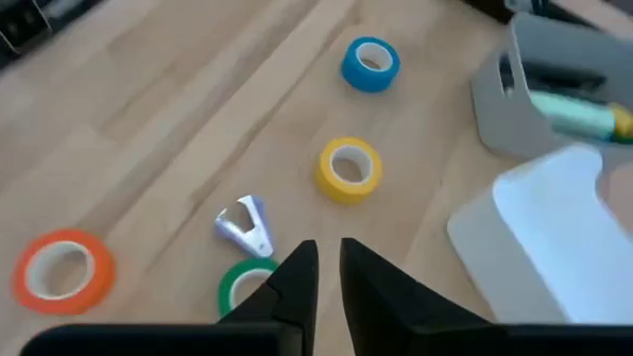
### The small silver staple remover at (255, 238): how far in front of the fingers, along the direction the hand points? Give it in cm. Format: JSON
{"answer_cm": 16.5}

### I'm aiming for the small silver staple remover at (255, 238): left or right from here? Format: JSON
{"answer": "left"}

